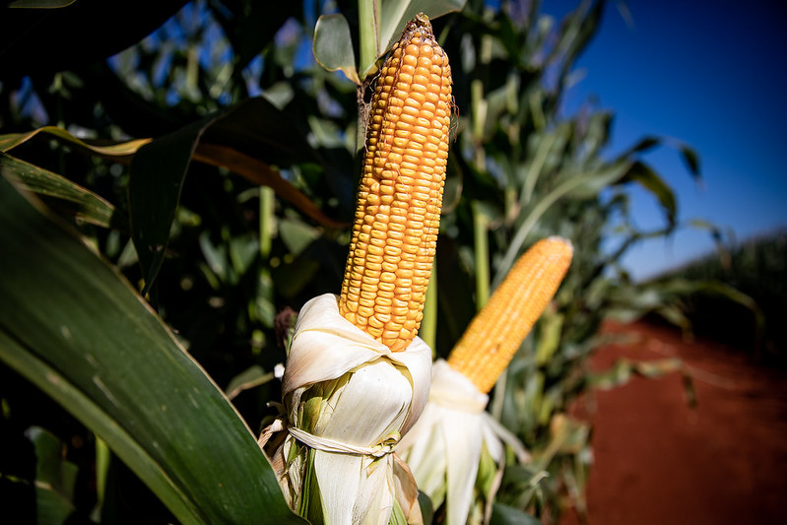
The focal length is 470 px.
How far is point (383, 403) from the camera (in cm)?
22.8
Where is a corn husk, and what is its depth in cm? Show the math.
Location: (346, 422)
Edges: (334, 295), (352, 522)
Span in the image = sqrt((352 - 334)^2 + (522 - 295)^2) = 228 px
Physical span: about 11.3 cm
Depth = focal length * physical span / span in the image = 470 * 11.3 / 228 = 23.3 cm
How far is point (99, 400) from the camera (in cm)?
17.8
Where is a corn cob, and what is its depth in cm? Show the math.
Location: (401, 191)
Edges: (380, 339), (422, 14)
Span in the image = sqrt((422 - 380)^2 + (339 - 14)^2) = 328 px
Physical span: about 16.6 cm
Depth = focal length * physical span / span in the image = 470 * 16.6 / 328 = 23.8 cm
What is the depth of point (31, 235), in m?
0.160
